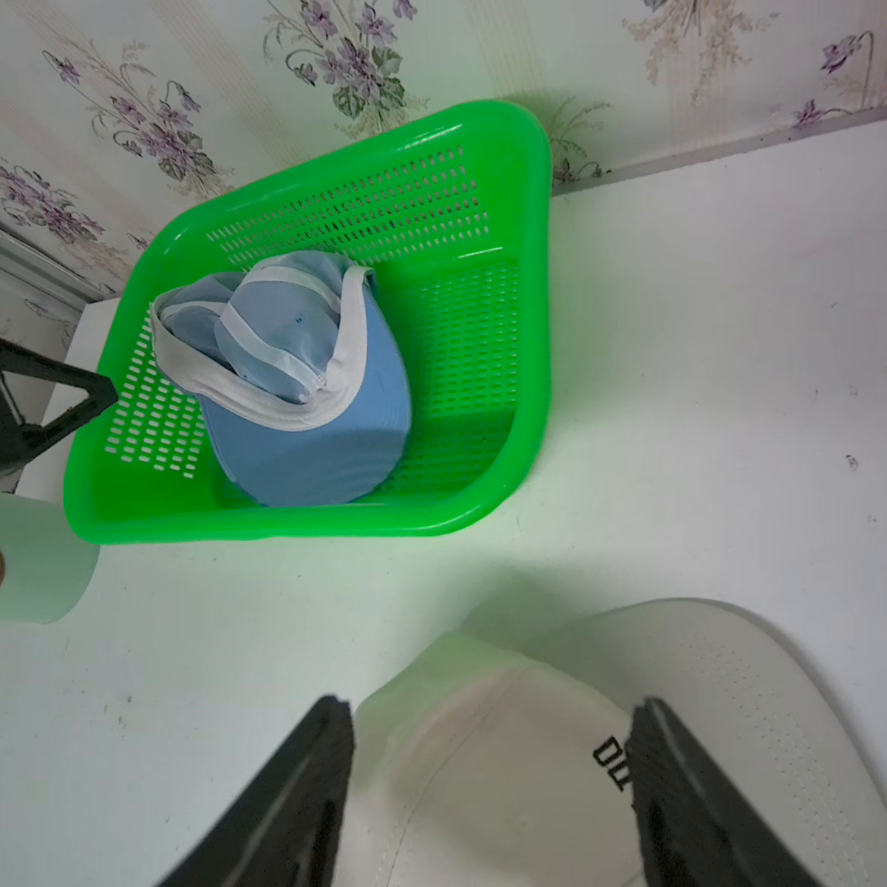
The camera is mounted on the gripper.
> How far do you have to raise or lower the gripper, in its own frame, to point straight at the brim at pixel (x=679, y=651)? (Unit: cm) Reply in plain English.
The TCP, moving up or down in the tool frame to center on the brim at pixel (x=679, y=651), needs to go 12.5 centimeters down.
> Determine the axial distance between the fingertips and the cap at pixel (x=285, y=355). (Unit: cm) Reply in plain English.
Only counting the approach direction, the cap at pixel (x=285, y=355) is forward of the fingertip plane by 31.3 centimeters.
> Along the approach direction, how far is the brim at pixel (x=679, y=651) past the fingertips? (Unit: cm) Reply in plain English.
The gripper's remaining advance to be level with the brim at pixel (x=679, y=651) is 12.9 centimeters.
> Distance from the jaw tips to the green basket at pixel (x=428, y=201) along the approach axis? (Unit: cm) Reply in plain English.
Ignoring sideways offset, the green basket at pixel (x=428, y=201) is ahead of the fingertips along the approach axis by 34.7 centimeters.
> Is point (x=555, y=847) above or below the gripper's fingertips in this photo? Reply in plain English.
Point (x=555, y=847) appears below the gripper's fingertips in the photo.
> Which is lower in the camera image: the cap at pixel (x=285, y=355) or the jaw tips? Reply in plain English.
In the camera image, the jaw tips appear lower than the cap at pixel (x=285, y=355).
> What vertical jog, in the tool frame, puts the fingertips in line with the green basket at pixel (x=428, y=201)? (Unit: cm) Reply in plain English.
The TCP, moving up or down in the tool frame to center on the green basket at pixel (x=428, y=201), needs to go 7.1 centimeters up.
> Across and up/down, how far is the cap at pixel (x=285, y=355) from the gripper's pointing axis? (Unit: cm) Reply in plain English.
Aligning the claw with the cap at pixel (x=285, y=355) in the tool frame takes 15.6 centimeters left and 3.1 centimeters down.
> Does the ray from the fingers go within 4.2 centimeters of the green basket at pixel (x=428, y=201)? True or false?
false
